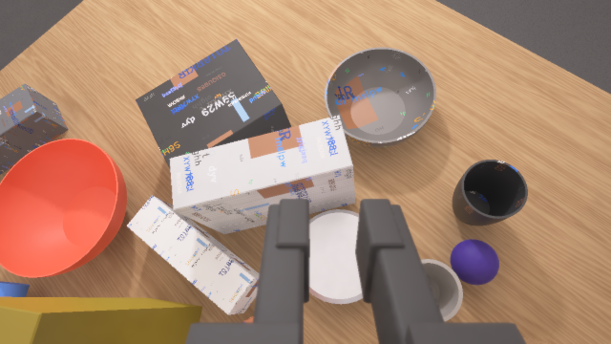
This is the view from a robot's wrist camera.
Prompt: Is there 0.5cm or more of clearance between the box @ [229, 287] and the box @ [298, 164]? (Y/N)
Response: Y.

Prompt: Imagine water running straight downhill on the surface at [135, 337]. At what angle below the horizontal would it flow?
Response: 90 deg.

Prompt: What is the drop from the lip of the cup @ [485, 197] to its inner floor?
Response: 6.4cm.

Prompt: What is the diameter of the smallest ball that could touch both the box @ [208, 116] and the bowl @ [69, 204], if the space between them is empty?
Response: 5.3cm.

